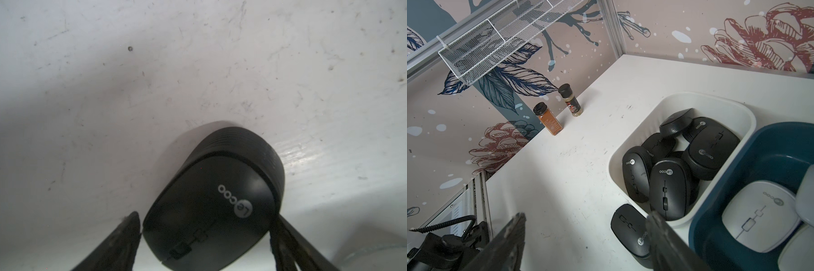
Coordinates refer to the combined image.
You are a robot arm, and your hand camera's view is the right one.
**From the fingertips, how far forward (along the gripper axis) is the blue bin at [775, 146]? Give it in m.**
0.158 meters

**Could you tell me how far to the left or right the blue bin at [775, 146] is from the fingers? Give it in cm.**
right by 29.3 centimeters

